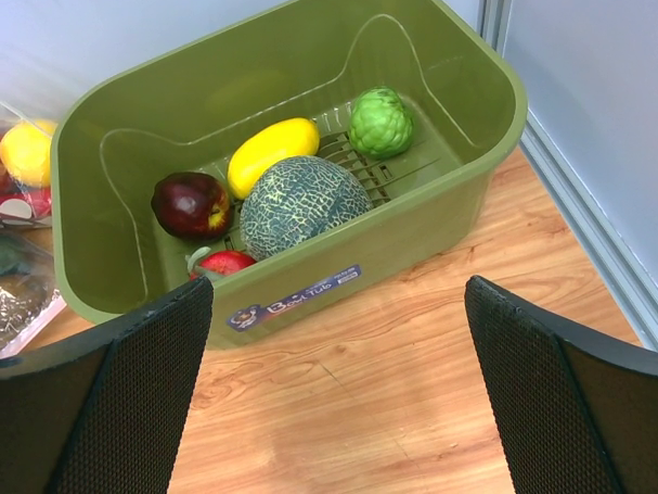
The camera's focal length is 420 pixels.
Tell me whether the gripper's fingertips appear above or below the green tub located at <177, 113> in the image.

The gripper's fingertips appear below the green tub located at <177, 113> in the image.

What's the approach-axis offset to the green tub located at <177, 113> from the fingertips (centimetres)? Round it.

Ignoring sideways offset, the green tub is ahead of the fingertips along the gripper's pointing direction by 31 centimetres.

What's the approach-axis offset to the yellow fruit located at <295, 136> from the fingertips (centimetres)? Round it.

Ignoring sideways offset, the yellow fruit located at <295, 136> is ahead of the fingertips along the gripper's pointing direction by 29 centimetres.

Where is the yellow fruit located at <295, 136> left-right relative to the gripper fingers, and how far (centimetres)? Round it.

The horizontal offset in the image from the tool tip to the yellow fruit located at <295, 136> is 5 centimetres left.

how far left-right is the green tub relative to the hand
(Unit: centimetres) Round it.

The lateral shift required before the jaws line up with the green tub is 18 centimetres left.

